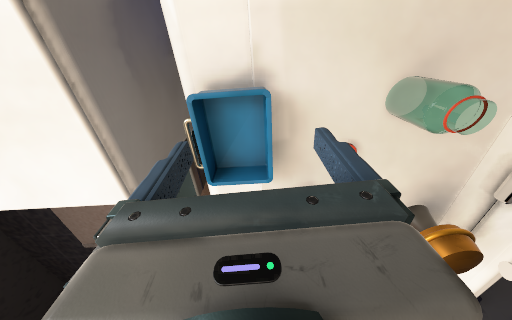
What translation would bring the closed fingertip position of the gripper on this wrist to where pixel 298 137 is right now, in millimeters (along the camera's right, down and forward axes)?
(98, -36, 239)

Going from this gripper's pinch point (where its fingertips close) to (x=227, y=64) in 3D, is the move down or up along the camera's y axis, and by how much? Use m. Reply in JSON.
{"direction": "up", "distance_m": 0.161}

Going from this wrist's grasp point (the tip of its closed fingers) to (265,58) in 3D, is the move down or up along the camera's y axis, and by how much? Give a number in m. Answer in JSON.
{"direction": "up", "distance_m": 0.167}

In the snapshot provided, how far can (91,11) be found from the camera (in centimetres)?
41.4

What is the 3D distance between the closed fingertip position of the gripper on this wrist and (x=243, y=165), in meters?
0.269

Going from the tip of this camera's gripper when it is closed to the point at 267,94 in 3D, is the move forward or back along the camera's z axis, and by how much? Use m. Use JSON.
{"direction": "forward", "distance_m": 0.129}

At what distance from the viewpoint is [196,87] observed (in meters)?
0.353

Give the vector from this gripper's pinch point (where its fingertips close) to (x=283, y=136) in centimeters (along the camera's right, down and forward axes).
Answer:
(6.5, -3.8, 23.8)

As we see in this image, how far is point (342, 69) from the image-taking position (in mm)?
333

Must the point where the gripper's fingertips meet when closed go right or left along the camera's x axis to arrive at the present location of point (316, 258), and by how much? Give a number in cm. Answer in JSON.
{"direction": "right", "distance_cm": 2.1}

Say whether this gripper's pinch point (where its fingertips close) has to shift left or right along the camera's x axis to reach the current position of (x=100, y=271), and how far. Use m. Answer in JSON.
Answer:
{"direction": "left", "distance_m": 0.043}

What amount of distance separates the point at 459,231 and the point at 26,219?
3133mm

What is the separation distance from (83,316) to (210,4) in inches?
14.85

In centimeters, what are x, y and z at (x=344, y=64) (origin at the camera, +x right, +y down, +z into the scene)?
(16.1, -17.3, 32.9)

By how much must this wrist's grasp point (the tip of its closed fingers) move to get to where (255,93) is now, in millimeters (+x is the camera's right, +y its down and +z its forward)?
(3, -93, 129)

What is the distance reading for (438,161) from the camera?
436mm

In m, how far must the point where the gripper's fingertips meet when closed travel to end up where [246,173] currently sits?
0.248

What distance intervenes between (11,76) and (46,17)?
0.439ft

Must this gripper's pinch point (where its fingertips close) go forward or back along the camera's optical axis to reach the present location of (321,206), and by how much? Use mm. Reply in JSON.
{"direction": "back", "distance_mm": 96}

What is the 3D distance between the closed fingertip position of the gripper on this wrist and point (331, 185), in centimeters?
9.7
